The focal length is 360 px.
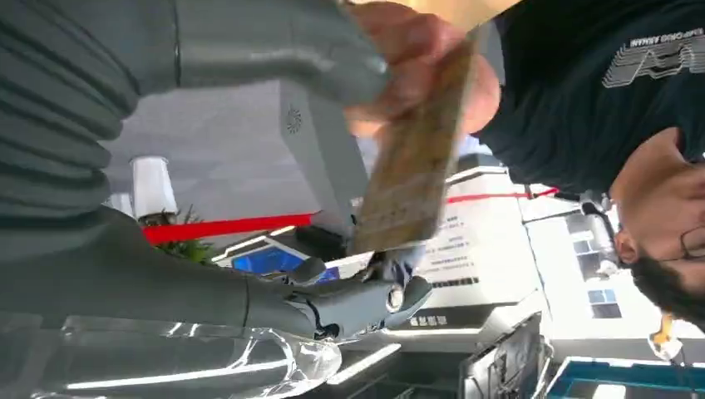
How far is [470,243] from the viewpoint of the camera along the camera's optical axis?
18.522 ft

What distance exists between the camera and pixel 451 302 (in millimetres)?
5883

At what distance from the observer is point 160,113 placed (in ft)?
7.33

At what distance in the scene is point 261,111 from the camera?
254.7 cm

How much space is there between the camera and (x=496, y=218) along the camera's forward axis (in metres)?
5.41

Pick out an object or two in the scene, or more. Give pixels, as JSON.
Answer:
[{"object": "card", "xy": [416, 159]}]

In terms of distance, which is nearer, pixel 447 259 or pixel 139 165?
pixel 139 165

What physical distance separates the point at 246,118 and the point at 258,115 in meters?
0.09

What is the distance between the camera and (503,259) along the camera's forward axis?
528.7 centimetres

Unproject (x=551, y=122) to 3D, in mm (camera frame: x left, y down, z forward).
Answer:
(-353, -143, 637)

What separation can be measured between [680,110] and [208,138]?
8.906 feet

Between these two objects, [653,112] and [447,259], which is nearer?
[653,112]

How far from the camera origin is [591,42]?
24.98 inches

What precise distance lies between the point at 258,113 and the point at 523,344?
2895 millimetres

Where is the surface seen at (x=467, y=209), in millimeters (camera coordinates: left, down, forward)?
(-1806, 102, 5678)

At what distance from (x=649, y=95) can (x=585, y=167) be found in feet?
0.53

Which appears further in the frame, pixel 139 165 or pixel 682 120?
pixel 139 165

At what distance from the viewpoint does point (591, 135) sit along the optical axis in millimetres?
644
